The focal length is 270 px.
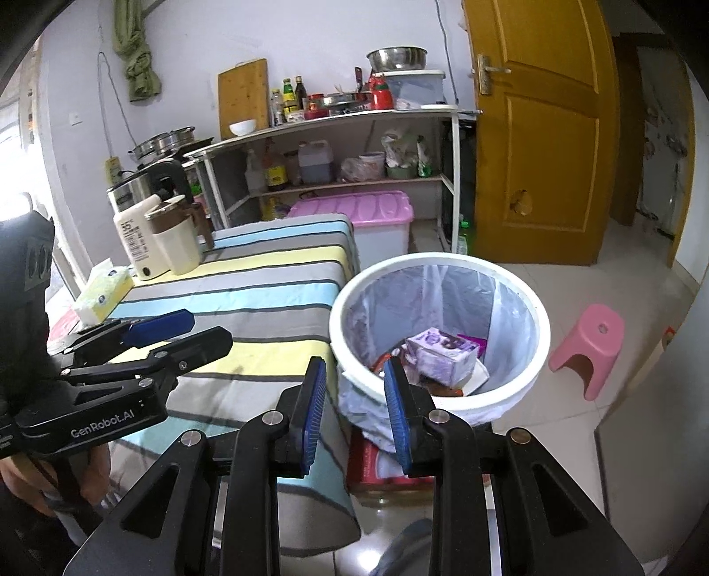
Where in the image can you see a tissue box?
(104, 295)

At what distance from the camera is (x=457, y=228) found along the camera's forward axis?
3.348 ft

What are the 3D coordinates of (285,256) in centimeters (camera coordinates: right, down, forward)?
(-10.9, -6.8, 43.3)

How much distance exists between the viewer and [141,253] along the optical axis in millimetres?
428

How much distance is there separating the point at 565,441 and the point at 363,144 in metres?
1.511

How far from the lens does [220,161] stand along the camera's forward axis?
1.042 m

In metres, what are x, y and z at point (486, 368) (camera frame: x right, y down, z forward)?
(0.184, 0.097, 0.334)

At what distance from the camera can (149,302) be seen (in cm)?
38.7

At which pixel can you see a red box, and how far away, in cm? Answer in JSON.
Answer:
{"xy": [377, 465], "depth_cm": 37.4}

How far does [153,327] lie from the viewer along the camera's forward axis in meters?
0.156

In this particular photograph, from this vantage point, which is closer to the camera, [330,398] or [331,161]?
[330,398]

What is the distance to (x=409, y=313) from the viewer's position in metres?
0.396

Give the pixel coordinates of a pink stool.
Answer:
(594, 346)

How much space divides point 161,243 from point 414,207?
128.4cm

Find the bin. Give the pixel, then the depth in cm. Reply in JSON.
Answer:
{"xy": [434, 258], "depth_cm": 36.9}

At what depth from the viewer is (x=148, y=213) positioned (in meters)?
0.383

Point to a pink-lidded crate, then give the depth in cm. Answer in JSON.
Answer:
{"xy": [368, 208], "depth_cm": 106.9}

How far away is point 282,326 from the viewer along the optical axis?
300 millimetres

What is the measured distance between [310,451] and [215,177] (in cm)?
125.4

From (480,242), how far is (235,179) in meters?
1.235

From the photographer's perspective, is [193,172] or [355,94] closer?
[355,94]

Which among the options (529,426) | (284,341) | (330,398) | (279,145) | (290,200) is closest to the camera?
(330,398)
